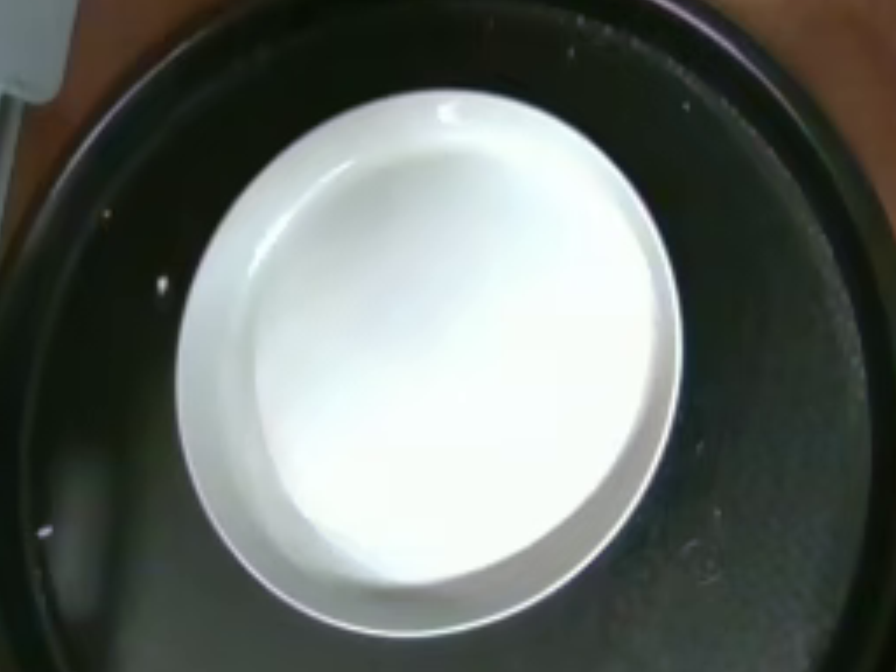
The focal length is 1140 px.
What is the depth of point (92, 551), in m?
0.468
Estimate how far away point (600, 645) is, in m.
0.377
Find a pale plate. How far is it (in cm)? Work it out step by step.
Location: (432, 330)
Edges: (428, 92), (428, 635)
Apparent size = 635 - 92 = 543 px
Actual size ≈ 19.3 cm
Distance from the camera = focal length * actual size / apparent size = 1140 * 19.3 / 543 = 40.5 cm
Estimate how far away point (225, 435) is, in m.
0.425
